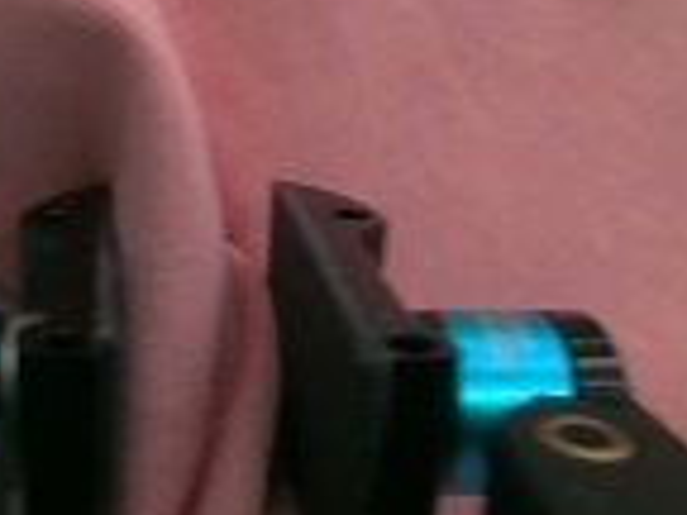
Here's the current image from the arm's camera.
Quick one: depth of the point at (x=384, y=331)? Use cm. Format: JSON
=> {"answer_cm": 8.3}
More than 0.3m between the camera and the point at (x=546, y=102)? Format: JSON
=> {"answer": false}
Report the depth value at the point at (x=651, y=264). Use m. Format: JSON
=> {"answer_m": 0.159}
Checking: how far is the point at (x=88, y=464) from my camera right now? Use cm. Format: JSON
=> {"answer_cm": 7.6}
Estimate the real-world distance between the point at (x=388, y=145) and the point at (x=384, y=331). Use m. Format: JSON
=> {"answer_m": 0.069}
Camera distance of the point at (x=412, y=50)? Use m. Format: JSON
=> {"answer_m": 0.167}
